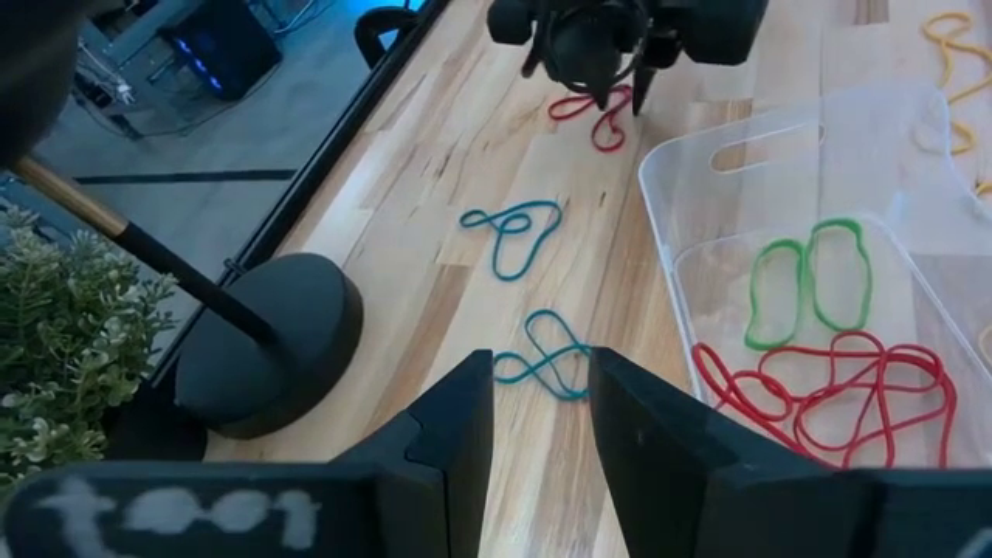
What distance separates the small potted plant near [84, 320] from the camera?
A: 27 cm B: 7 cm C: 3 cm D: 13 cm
A
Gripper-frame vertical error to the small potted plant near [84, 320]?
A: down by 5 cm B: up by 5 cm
A
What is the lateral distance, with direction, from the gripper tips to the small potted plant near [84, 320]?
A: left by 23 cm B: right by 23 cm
A
